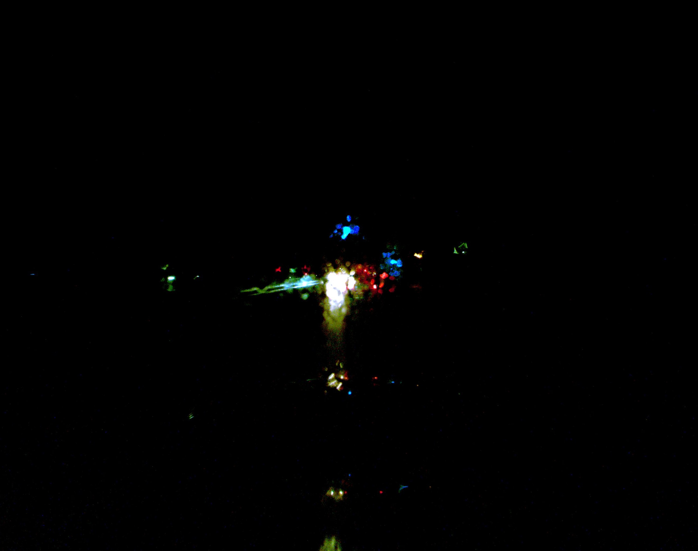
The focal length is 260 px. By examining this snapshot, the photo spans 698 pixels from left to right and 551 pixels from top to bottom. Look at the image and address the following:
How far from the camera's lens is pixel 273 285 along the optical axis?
46.0 m

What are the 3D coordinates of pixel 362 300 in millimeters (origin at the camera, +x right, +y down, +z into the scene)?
(400, 1255, 12540)

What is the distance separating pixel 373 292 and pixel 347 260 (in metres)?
1.97

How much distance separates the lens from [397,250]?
23003 mm

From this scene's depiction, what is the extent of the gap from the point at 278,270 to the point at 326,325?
132 feet

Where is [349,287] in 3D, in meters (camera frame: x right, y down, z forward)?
(-0.20, 0.65, 12.62)

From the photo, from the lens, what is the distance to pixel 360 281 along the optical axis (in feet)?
41.4

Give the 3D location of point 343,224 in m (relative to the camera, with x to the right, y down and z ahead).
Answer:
(-0.91, -4.28, 22.86)

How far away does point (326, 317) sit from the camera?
9286mm

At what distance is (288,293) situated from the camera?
153ft

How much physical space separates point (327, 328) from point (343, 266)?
5.38 m

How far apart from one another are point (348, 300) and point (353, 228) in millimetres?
11724

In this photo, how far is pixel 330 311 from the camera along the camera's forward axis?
10.9 metres

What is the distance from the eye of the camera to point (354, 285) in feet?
41.3

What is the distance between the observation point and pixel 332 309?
11.1 metres

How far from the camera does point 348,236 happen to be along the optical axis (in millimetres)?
22941
